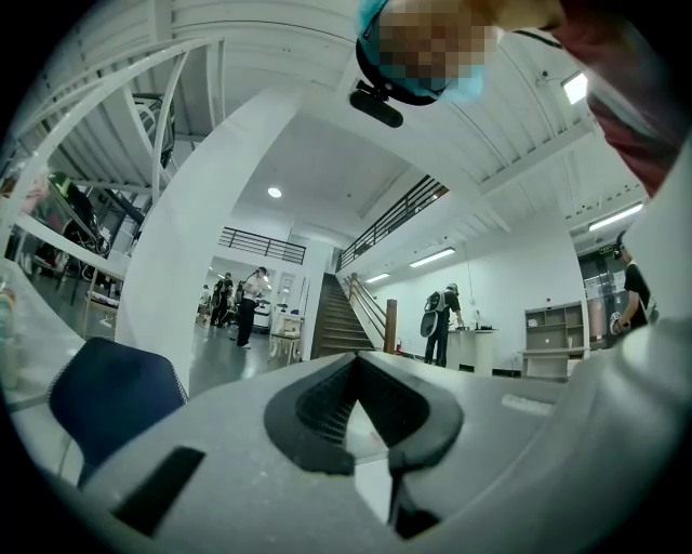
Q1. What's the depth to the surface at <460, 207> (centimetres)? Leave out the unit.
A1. 202.8

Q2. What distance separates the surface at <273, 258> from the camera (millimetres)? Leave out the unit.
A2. 5984

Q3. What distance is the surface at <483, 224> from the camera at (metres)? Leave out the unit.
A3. 2.439

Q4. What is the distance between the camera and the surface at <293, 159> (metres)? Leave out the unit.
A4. 4.525

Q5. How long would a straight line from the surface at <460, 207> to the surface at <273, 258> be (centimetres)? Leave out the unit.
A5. 606.6

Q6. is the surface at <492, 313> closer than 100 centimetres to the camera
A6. No.

